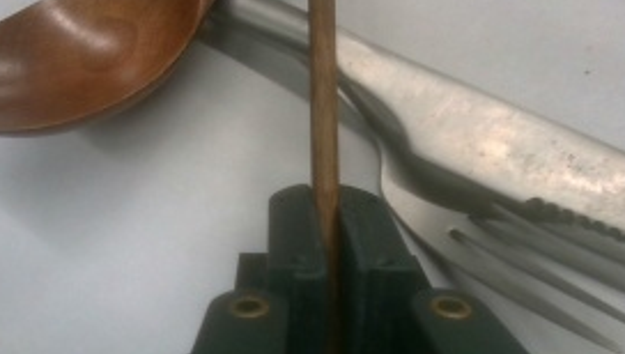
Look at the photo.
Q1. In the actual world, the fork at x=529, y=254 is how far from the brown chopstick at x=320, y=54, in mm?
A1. 64 millimetres

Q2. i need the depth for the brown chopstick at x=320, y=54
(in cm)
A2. 11.1 centimetres

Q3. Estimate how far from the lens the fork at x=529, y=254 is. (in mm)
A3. 115 millimetres

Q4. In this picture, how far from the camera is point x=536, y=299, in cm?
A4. 11.3 centimetres

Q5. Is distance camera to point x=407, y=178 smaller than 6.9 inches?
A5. yes

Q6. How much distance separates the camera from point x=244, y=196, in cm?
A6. 12.4 centimetres

